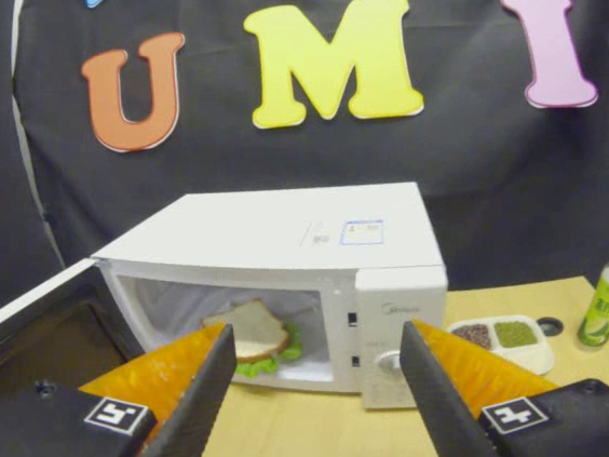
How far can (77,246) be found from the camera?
98.0 centimetres

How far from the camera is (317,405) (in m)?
0.421

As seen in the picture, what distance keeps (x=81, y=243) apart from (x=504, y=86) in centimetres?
126.5

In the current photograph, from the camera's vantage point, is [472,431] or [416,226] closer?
[472,431]

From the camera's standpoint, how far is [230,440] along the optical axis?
0.371 m

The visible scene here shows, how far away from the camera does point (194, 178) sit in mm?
804

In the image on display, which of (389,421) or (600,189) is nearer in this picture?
(389,421)

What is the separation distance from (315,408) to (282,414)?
46mm

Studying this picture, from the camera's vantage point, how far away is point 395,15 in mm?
569

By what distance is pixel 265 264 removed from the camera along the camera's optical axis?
0.354 meters

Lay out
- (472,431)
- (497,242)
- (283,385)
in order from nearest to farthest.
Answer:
(472,431) < (283,385) < (497,242)

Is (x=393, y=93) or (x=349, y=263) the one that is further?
(x=393, y=93)

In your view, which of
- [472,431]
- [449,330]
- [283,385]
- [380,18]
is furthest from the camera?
[380,18]

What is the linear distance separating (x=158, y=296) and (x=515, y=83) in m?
0.784

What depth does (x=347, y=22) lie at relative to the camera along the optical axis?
0.598 meters

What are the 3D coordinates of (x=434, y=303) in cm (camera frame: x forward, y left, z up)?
(28.9, -11.4, -7.7)

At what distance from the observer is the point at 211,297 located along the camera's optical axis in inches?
24.14

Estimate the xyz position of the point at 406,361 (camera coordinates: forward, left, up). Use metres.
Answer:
(0.139, -0.044, -0.068)

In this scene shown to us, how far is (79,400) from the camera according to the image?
0.071m

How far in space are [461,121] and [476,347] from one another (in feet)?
2.050

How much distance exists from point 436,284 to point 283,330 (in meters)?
0.287

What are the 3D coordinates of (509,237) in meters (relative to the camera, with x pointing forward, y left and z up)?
(0.674, -0.450, -0.033)

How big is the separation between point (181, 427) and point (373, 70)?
717 millimetres
